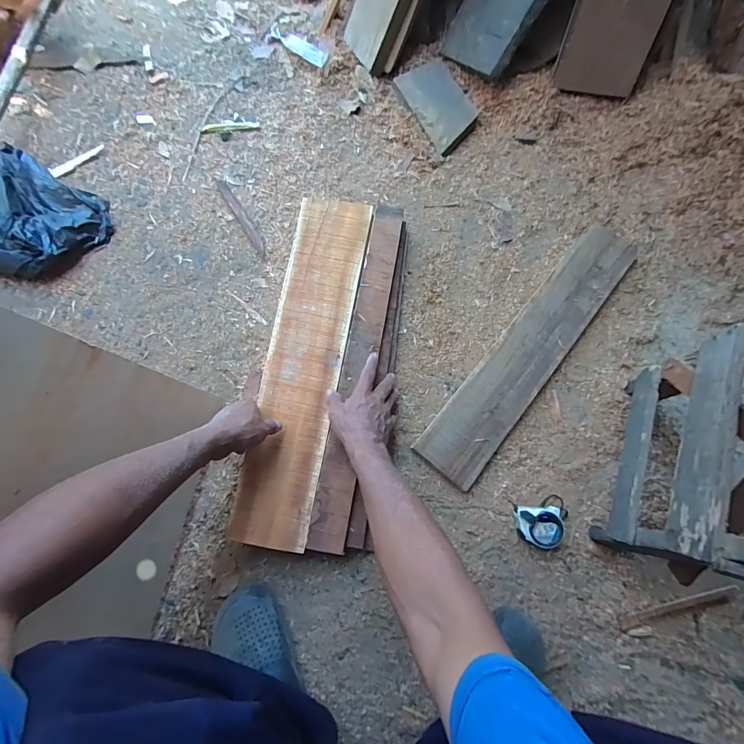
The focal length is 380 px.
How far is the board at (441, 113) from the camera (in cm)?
88.3
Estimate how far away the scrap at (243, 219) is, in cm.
78.8
